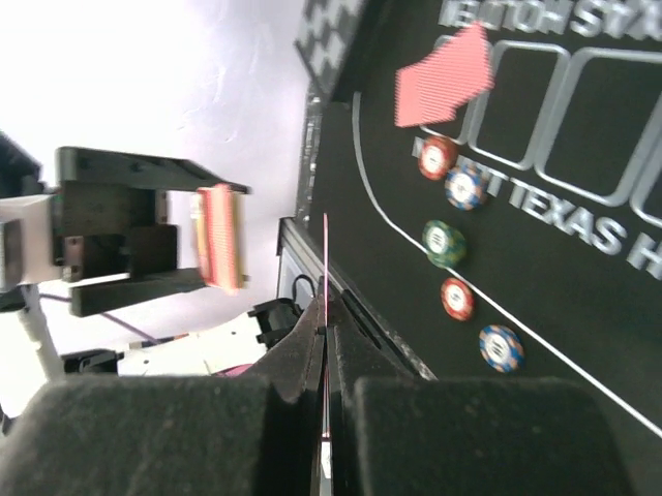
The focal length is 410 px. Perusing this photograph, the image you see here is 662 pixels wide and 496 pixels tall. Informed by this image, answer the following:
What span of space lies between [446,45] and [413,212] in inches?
6.99

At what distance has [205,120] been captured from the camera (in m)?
0.714

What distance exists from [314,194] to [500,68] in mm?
419

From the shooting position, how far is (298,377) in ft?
0.251

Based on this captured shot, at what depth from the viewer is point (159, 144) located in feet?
2.311

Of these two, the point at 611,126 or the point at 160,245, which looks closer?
the point at 611,126

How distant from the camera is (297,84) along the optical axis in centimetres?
74.3

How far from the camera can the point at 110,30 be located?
59.6cm

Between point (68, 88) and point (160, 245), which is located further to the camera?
point (68, 88)

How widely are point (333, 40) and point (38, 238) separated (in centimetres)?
42.6

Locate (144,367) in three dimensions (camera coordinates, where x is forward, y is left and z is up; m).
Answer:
(0.536, 0.249, -0.153)

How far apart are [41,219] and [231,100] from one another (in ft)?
1.660

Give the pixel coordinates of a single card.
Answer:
(326, 258)

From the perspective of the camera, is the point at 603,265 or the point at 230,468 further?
the point at 603,265

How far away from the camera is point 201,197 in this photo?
28.0 cm

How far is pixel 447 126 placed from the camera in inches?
16.28

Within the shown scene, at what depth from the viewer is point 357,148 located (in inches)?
22.78

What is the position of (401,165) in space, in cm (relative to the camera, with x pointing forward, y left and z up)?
(49.0, -8.5, 10.4)
